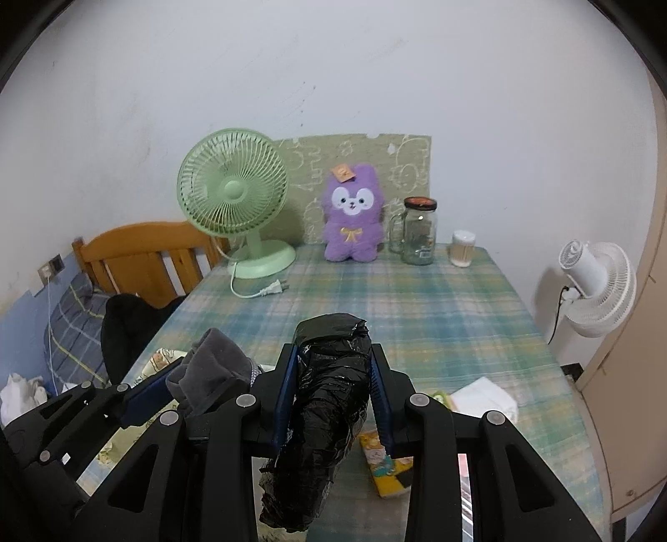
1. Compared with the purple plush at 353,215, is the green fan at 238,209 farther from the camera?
no
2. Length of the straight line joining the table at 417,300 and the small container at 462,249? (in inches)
That's roughly 7.2 in.
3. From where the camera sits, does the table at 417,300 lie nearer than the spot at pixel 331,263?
yes
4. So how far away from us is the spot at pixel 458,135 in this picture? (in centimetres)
The spot at pixel 458,135 sits about 47.4 cm away.
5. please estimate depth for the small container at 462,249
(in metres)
The camera is 0.509 m from the small container at 462,249.
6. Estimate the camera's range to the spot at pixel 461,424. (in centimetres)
I'd say 6.7 cm.
